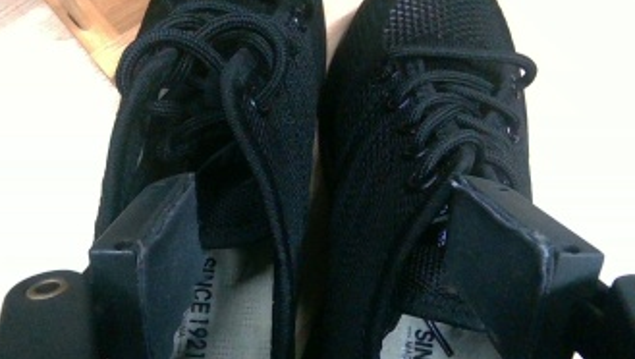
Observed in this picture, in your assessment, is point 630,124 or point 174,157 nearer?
point 174,157

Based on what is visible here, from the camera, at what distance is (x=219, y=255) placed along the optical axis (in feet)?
0.548

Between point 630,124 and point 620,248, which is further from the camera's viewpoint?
point 630,124

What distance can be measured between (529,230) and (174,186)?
0.070 meters

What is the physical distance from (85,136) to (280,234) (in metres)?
0.178

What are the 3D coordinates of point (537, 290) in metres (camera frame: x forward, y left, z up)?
(0.073, -0.037, -0.019)

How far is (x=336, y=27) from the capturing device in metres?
0.260

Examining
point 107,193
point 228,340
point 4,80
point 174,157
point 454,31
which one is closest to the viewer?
point 107,193

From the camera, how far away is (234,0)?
0.168m

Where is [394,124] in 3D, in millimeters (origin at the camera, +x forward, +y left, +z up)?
(151, -27, 19)

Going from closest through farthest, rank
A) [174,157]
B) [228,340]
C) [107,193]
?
[107,193], [174,157], [228,340]

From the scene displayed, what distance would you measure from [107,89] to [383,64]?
0.516 ft

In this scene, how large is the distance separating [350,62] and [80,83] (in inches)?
6.06

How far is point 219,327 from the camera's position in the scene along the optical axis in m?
0.160

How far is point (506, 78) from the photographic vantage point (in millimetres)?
174

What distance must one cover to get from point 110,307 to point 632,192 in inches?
10.63

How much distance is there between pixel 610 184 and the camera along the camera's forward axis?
0.241 m

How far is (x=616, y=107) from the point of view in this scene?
260 millimetres

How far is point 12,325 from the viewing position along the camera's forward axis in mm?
57

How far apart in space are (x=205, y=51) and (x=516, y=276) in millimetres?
98

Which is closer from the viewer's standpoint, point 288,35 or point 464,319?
point 464,319

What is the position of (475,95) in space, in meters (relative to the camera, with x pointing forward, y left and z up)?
(0.160, -0.058, 0.031)

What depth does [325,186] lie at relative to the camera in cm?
22.1
